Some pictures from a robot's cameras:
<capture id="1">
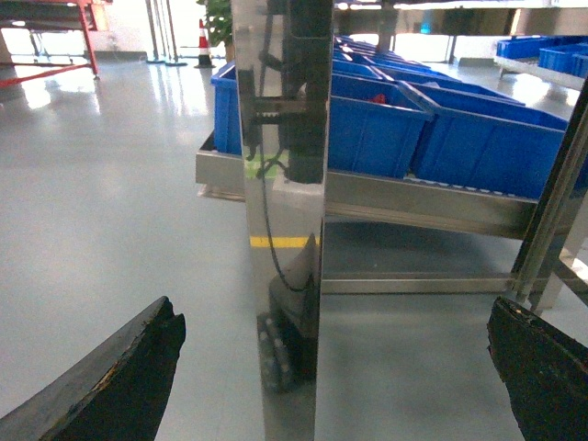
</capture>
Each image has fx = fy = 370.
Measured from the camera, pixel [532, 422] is 85 millimetres away.
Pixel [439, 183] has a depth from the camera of 886 millimetres.
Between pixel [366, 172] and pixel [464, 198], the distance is 232 millimetres.
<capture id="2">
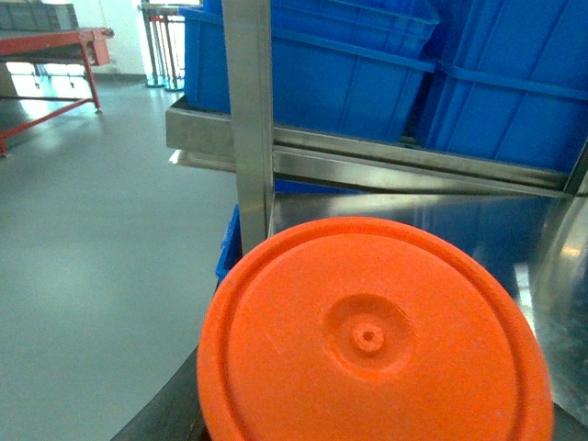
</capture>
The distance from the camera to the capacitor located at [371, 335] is 67 millimetres.
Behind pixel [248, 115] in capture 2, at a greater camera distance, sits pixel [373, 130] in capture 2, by 168 millimetres.
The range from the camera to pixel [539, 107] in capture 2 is 672 millimetres.
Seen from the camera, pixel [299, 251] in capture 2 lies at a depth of 69 millimetres.
